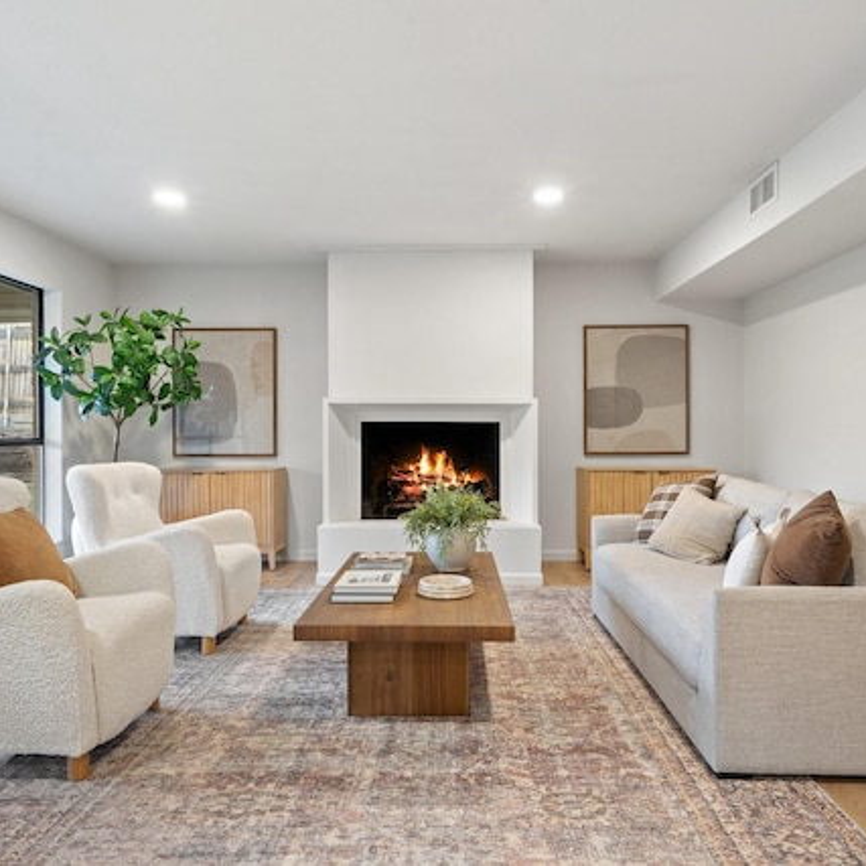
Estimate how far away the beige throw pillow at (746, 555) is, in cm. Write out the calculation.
Edge pixels: (756, 529), (741, 588)
Physical size ≈ 21.0 cm
Apparent size = sqrt((756 - 741)^2 + (588 - 529)^2) = 61 px
Focal length ≈ 700 px
Depth = focal length * physical size / apparent size = 700 * 21.0 / 61 = 241.0 cm
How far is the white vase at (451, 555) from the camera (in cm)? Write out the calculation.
Edge pixels: (424, 550), (477, 550)
Physical size ≈ 24.1 cm
Apparent size = 477 - 424 = 53 px
Depth = focal length * physical size / apparent size = 700 * 24.1 / 53 = 318.3 cm
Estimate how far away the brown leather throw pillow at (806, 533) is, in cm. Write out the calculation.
Edge pixels: (823, 491), (823, 587)
Physical size ≈ 29.9 cm
Apparent size = 587 - 491 = 96 px
Depth = focal length * physical size / apparent size = 700 * 29.9 / 96 = 218.0 cm
